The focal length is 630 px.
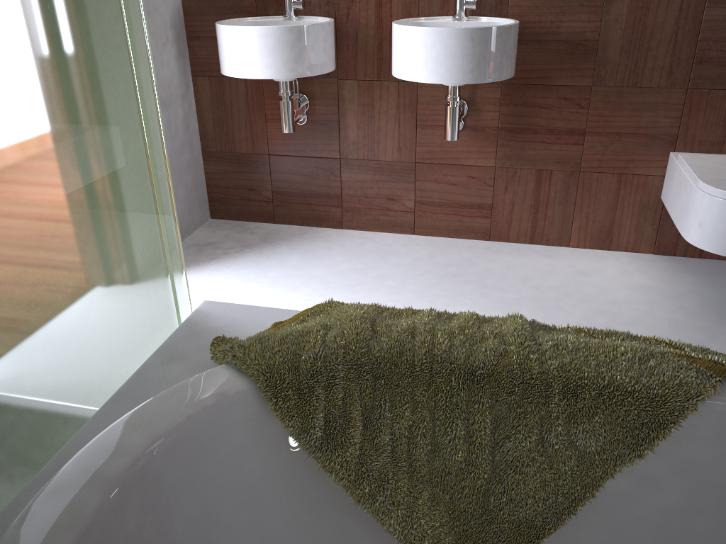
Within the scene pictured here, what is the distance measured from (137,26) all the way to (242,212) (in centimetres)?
186

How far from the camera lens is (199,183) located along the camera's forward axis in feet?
9.04

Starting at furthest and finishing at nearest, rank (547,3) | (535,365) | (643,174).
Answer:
(643,174) → (547,3) → (535,365)

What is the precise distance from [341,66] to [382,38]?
194mm

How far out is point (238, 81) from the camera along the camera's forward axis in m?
2.56

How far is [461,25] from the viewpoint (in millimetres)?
2194

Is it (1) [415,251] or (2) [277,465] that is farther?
(1) [415,251]

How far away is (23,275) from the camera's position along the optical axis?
80 cm

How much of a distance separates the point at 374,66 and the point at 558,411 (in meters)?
1.80

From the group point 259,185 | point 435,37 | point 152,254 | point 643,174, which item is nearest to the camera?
point 152,254

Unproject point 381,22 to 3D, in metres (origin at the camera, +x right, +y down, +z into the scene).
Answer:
(0.07, -0.93, 2.33)

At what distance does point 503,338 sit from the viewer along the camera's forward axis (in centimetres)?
100

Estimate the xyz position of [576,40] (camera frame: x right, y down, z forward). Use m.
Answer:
(0.75, -0.81, 2.20)

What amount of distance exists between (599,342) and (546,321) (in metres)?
1.05

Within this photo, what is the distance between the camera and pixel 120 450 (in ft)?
2.70

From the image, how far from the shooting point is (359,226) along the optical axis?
2720 millimetres

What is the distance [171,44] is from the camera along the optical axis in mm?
2438

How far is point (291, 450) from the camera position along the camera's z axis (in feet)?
3.28

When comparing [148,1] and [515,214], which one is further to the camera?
[515,214]

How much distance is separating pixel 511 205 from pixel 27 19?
6.63ft

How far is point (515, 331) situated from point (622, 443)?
22 cm

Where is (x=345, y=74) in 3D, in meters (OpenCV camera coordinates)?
(-0.07, -0.77, 2.44)

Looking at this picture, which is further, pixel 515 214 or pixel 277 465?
pixel 515 214
